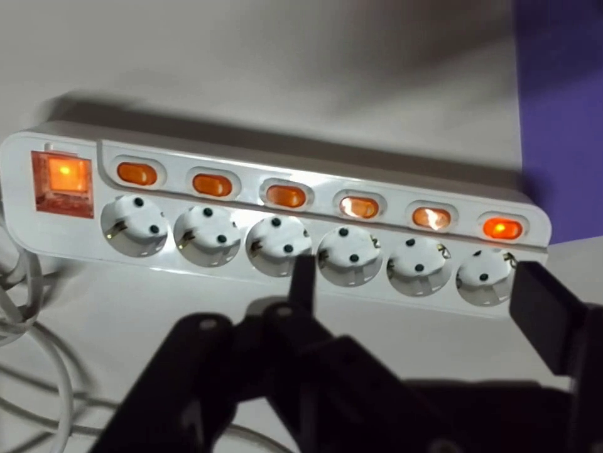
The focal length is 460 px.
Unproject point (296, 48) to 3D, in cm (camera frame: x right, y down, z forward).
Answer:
(-0.2, -10.0, 26.2)

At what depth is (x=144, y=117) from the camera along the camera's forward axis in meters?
0.284

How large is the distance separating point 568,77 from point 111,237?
28.1cm

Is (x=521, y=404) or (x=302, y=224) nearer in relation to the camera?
(x=521, y=404)

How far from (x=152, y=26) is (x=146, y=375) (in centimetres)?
22.5

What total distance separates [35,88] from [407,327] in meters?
0.282

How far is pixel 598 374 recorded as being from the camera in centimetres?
8.7

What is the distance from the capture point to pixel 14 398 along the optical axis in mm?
373

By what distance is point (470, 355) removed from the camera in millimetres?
333

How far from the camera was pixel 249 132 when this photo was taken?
0.923 feet

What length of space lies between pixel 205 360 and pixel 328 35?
0.211 m

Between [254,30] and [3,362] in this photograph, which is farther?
[3,362]

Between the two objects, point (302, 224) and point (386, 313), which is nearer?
point (302, 224)

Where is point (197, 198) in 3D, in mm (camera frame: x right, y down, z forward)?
(-58, -16, 265)

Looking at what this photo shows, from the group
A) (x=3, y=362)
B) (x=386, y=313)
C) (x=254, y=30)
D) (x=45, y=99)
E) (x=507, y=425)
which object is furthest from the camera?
(x=3, y=362)

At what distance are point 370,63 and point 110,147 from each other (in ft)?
0.497

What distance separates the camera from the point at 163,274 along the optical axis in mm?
324

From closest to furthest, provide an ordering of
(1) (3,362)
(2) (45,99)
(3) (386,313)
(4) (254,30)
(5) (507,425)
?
(5) (507,425) < (4) (254,30) < (2) (45,99) < (3) (386,313) < (1) (3,362)

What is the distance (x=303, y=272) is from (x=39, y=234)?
0.660 ft

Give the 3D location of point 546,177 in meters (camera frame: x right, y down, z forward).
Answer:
(0.152, -0.031, 0.278)

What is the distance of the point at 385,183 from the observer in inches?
9.98

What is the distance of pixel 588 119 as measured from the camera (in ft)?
0.862

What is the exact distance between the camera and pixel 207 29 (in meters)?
0.262
